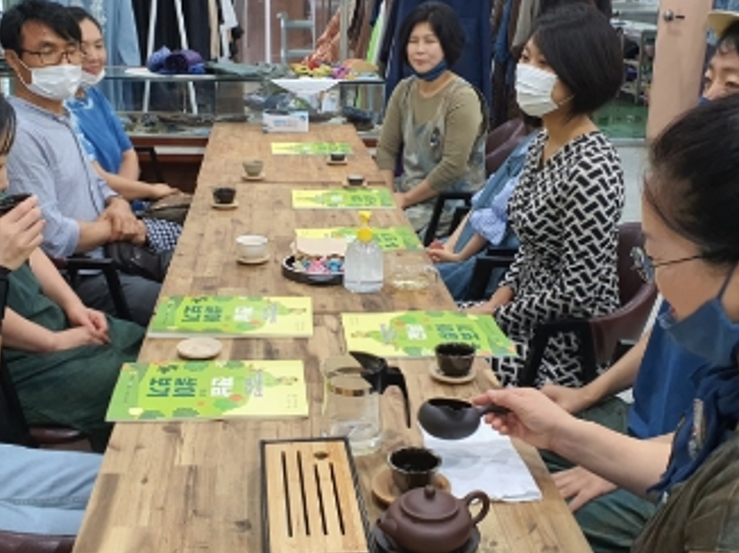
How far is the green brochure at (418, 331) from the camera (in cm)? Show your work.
Edge pixels: (343, 335), (505, 335)
Actual size ≈ 33.9 cm
Apparent size = 505 - 343 = 162 px
Focal length ≈ 960 px
Depth = focal length * actual size / apparent size = 960 * 33.9 / 162 = 200.9 cm
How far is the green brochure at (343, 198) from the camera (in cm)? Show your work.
Edge pixels: (291, 198), (393, 198)
Actual size ≈ 33.8 cm
Apparent size = 393 - 291 = 102 px
Depth = focal length * actual size / apparent size = 960 * 33.8 / 102 = 318.1 cm
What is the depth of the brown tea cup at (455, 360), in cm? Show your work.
Edge pixels: (434, 354), (475, 354)
Actual size ≈ 7.4 cm
Apparent size = 475 - 434 = 41 px
Depth = focal length * actual size / apparent size = 960 * 7.4 / 41 = 173.3 cm
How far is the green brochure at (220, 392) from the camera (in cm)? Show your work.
Edge pixels: (112, 393), (306, 387)
Actual size ≈ 34.7 cm
Apparent size = sqrt((306 - 112)^2 + (393 - 387)^2) = 194 px
Depth = focal length * actual size / apparent size = 960 * 34.7 / 194 = 171.7 cm
